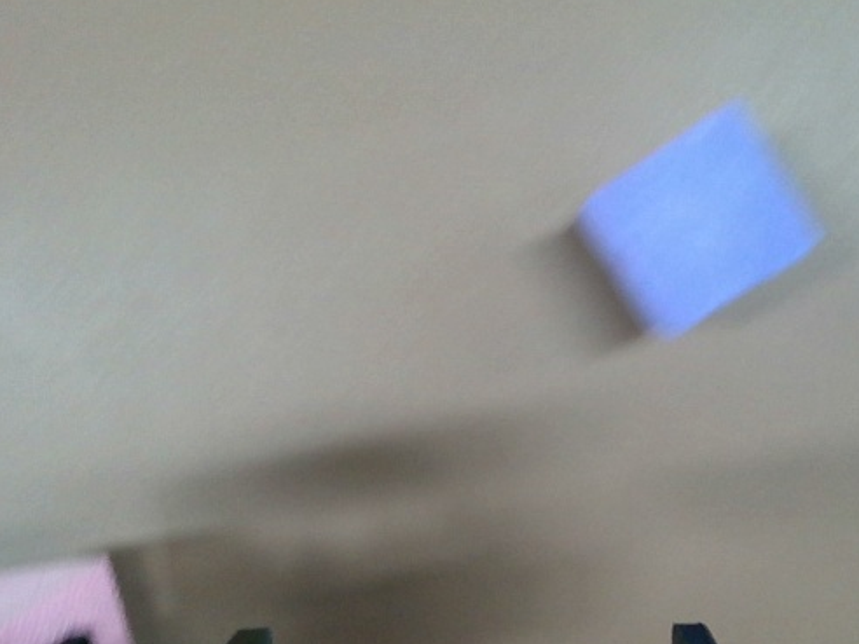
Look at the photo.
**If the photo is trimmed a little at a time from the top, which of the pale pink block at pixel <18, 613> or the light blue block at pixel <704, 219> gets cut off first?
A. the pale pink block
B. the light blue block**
B. the light blue block

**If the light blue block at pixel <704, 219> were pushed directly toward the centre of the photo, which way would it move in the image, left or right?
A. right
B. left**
B. left

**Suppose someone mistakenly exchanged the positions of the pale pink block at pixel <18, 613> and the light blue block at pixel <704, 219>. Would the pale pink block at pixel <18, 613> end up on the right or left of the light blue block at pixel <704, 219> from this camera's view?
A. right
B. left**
A. right

